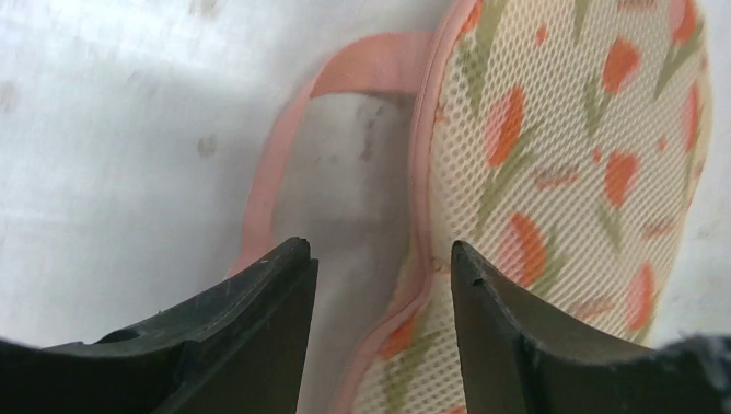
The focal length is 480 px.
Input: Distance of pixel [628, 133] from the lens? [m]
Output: 0.194
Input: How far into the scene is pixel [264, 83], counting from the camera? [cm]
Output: 17.3
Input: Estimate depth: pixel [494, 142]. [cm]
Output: 16.9
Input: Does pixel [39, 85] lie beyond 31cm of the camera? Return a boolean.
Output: False
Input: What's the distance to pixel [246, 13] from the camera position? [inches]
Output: 6.5
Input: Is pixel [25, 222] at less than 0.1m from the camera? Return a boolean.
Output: False
